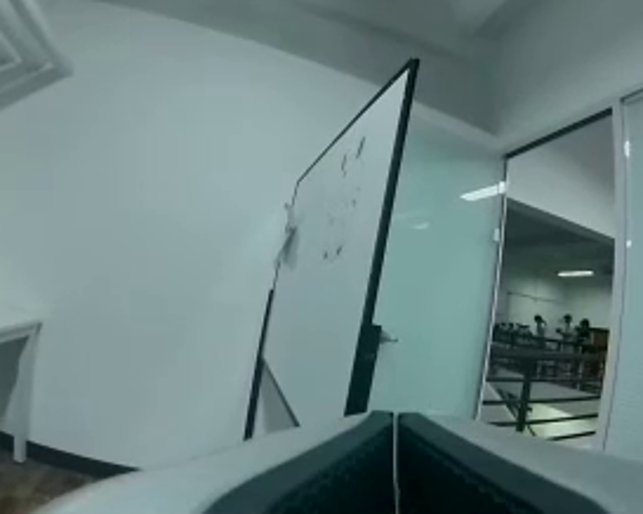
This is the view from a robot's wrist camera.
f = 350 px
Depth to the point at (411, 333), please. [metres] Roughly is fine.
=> 2.07 metres
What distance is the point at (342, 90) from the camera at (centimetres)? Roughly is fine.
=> 213 centimetres
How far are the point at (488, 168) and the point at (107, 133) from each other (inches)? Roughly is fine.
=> 95 inches
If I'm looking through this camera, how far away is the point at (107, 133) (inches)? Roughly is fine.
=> 72 inches
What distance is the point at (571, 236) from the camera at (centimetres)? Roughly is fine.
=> 277 centimetres
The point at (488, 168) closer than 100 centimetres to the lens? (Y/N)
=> N
